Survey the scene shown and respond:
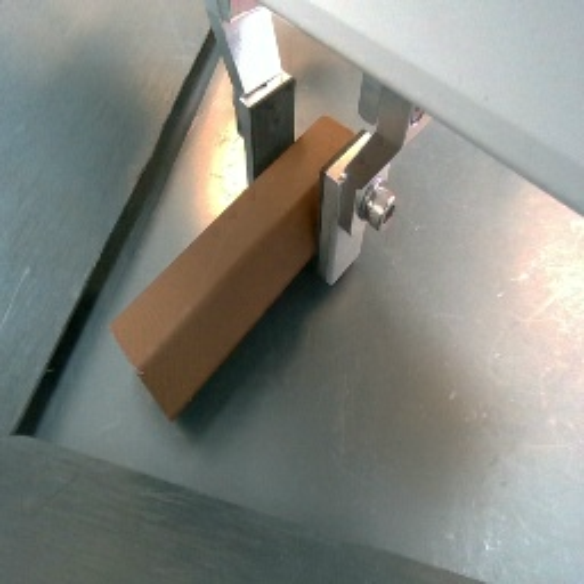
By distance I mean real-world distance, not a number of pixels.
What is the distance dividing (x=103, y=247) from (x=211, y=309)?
6.3 cm

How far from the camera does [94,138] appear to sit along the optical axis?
0.527 ft

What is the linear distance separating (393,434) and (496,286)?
64mm

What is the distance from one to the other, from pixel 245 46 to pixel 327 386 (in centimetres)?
9.9

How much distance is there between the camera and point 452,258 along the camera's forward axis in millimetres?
148

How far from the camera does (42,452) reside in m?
0.113

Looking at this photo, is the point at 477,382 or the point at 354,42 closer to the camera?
the point at 354,42

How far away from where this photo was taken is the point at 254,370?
133mm

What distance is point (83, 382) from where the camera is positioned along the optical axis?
0.137 m

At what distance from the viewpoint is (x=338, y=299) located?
0.471 feet

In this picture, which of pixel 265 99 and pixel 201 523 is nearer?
pixel 201 523

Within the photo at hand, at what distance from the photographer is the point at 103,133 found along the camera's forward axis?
16.4 centimetres

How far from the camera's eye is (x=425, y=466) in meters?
0.113

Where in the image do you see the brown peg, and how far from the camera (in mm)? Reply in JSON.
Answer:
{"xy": [224, 284], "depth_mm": 124}

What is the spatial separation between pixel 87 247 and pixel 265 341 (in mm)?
81

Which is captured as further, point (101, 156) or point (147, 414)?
point (101, 156)

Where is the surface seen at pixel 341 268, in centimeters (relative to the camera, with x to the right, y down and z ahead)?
(2.2, -0.7, 14.3)

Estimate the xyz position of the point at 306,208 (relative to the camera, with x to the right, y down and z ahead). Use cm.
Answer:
(0.8, -2.4, 13.7)
